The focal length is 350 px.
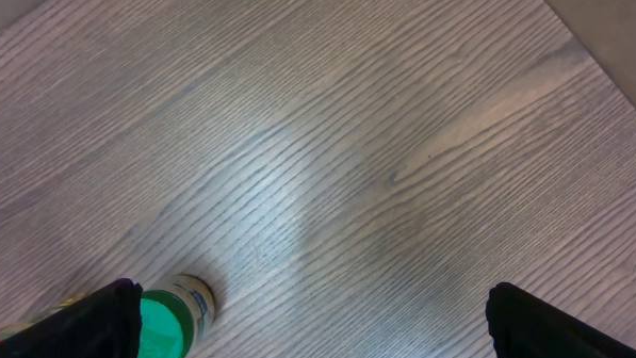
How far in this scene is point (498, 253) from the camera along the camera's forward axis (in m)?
0.355

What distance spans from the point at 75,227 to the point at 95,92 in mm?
141

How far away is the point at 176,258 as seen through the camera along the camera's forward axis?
1.157 feet

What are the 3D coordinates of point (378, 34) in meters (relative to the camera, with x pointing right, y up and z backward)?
(0.065, 0.155, -0.366)

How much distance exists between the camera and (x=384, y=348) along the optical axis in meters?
0.349

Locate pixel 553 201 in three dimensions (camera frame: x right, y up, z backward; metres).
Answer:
(0.248, -0.024, -0.358)

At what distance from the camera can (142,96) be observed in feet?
1.186

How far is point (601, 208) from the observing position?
1.175ft

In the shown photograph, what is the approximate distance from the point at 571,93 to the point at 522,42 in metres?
0.076

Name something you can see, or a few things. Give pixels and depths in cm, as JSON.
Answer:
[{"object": "green-lidded jar", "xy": [168, 318], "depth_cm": 26.7}]

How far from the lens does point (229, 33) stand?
0.366m

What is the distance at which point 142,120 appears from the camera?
1.181 ft

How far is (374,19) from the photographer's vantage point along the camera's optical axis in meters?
0.367

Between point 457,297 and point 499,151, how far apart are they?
158 mm
